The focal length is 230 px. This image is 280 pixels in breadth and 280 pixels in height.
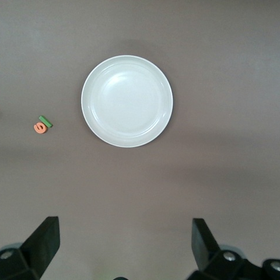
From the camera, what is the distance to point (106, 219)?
1.932ft

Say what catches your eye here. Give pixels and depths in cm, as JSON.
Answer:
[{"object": "beige plate", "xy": [127, 101], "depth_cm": 50.9}]

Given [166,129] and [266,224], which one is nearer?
[166,129]

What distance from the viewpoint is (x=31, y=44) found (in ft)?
1.586

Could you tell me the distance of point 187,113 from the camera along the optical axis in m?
0.520

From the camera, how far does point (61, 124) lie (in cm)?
52.7

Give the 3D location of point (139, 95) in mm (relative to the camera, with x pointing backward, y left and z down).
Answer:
(-505, 2, -99)

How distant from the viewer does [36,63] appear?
49.4 cm

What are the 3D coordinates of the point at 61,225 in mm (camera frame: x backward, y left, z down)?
(-594, 207, 226)

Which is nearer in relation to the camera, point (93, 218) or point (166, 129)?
point (166, 129)

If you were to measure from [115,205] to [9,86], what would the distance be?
1.236 feet

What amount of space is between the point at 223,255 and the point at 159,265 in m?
0.599

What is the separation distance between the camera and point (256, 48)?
1.585 feet

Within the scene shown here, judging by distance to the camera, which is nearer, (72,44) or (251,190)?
(72,44)

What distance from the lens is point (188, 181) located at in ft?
1.839

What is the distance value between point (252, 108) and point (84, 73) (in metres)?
0.389

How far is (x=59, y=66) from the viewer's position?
495 mm

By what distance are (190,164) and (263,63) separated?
11.02 inches
